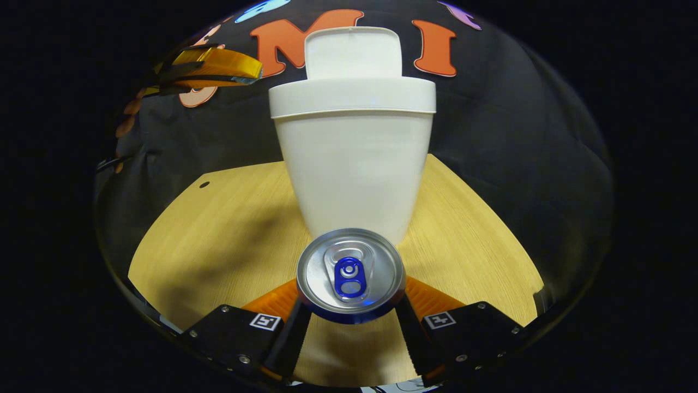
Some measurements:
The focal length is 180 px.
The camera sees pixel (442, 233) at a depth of 24.2 cm.
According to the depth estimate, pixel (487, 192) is 49.9 cm from the camera.
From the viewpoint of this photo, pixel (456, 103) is 39.5 cm away.
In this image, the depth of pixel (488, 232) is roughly 23.0 cm.
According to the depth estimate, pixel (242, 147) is 51.3 cm from the camera.
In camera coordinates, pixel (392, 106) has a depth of 11.7 cm.
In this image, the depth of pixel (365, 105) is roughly 11.6 cm.
